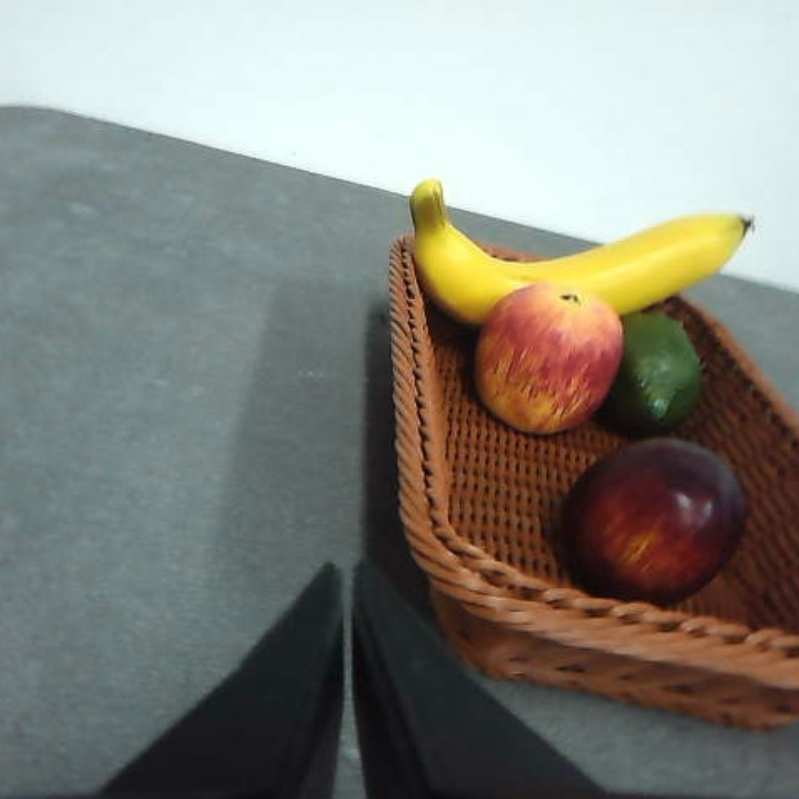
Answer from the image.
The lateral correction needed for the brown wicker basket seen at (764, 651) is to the right.
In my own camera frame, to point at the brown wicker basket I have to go down.
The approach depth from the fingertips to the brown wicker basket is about 7.7 centimeters.
